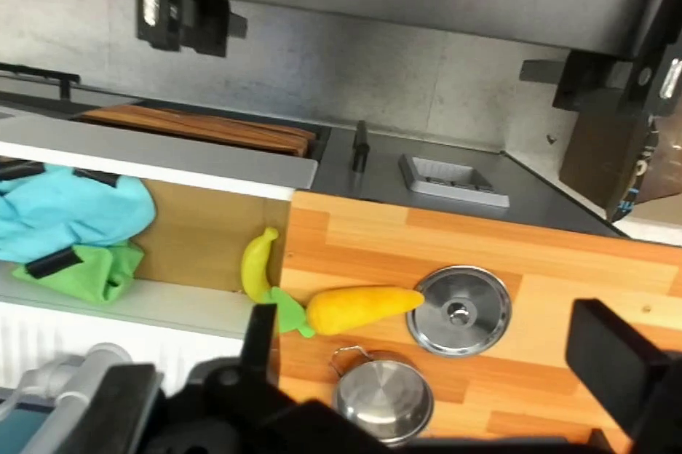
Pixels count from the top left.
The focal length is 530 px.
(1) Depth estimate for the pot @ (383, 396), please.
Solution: 53.5 centimetres
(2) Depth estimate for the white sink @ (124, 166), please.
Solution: 53.6 centimetres
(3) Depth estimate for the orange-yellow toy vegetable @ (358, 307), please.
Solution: 48.6 centimetres
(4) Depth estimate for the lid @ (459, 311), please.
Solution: 51.5 centimetres
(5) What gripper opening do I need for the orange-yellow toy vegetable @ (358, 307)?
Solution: 3.4 centimetres
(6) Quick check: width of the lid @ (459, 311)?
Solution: 8.4 centimetres
